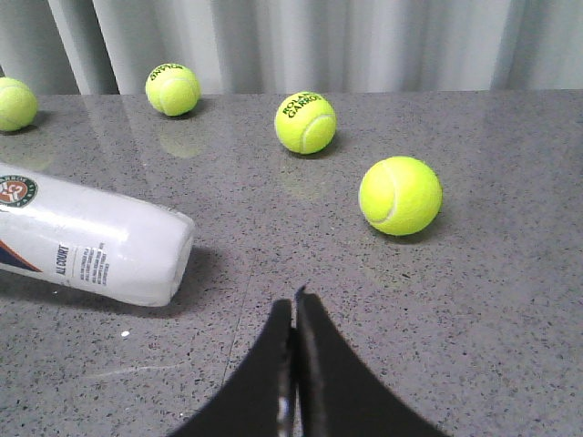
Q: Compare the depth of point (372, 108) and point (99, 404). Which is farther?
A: point (372, 108)
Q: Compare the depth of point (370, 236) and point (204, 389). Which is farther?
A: point (370, 236)
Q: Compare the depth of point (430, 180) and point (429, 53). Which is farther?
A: point (429, 53)
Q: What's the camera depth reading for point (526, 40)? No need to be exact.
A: around 60 cm
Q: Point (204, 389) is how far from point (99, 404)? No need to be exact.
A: around 6 cm
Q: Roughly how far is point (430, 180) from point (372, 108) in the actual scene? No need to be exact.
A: around 26 cm
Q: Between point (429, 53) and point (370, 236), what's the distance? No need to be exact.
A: around 36 cm
